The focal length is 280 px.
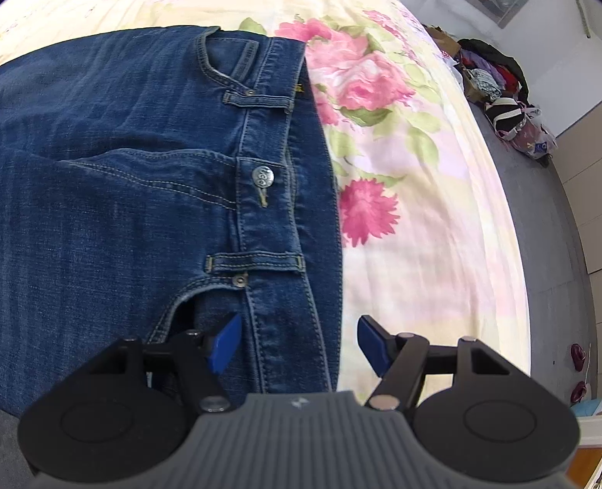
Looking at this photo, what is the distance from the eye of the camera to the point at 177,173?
16.9 cm

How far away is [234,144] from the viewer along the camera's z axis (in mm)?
198

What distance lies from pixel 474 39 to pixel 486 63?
251mm

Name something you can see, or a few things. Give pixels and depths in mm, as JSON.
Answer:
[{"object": "floral bedspread", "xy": [419, 223], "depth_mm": 229}]

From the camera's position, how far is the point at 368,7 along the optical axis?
0.40 m

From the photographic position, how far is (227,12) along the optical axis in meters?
0.28

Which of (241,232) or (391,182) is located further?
(391,182)

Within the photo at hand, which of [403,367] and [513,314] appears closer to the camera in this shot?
[403,367]

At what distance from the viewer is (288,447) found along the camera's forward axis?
0.04 m

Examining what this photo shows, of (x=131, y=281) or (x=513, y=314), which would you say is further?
(x=513, y=314)

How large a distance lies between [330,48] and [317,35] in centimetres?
2.9

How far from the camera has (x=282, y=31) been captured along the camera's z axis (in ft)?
0.98

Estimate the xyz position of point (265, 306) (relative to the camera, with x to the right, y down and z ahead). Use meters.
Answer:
(-0.020, 0.035, 0.157)

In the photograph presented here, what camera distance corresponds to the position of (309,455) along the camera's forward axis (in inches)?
1.60

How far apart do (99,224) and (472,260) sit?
0.948 feet

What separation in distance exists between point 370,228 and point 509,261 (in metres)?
0.23

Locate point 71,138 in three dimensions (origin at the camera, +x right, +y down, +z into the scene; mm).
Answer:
(-179, -85, 161)

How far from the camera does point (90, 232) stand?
5.26 inches
